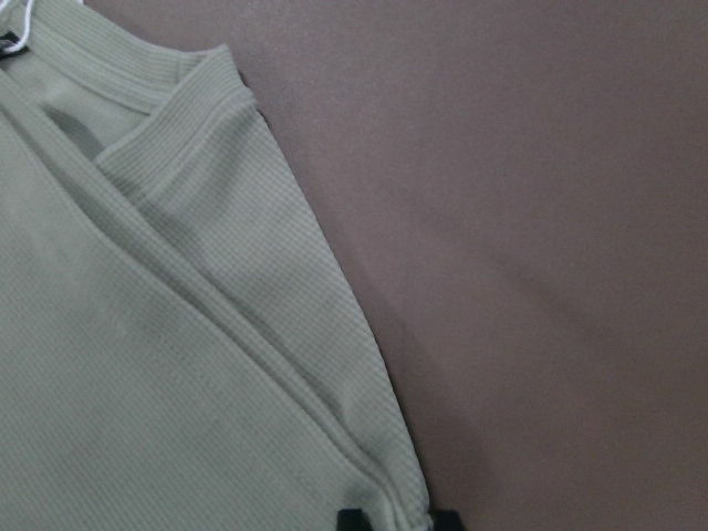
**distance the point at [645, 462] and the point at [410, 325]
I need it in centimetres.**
7.9 cm

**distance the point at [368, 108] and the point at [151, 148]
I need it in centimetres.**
7.9 cm

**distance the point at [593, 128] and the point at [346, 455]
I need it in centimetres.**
12.9 cm

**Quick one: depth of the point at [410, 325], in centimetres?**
16.4 cm

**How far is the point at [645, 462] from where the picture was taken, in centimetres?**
14.9 cm

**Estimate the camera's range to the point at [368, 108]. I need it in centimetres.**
17.7 cm

